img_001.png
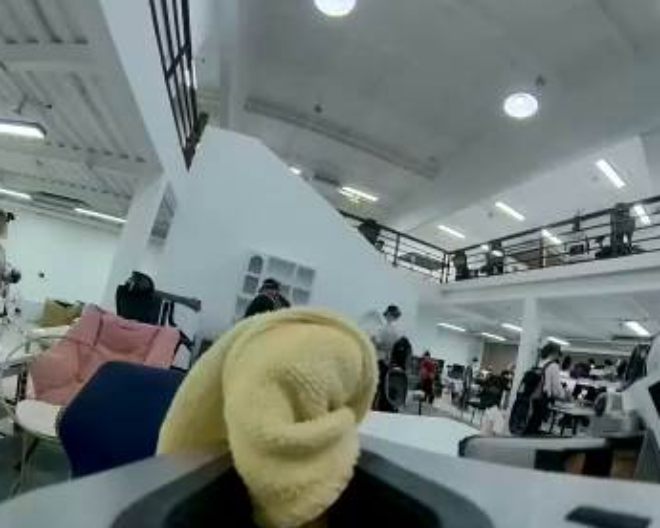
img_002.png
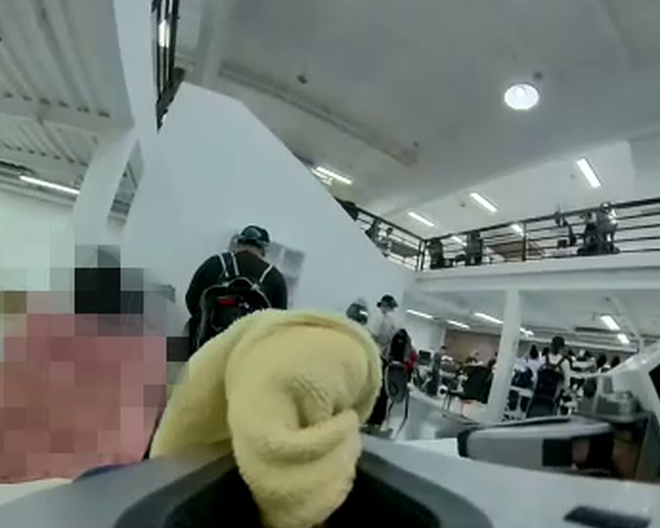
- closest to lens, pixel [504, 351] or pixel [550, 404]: Pixel [550, 404].
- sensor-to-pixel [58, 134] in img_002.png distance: 255 cm.
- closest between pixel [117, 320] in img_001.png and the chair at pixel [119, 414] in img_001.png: The chair at pixel [119, 414] in img_001.png.
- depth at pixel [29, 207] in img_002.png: 357 cm.
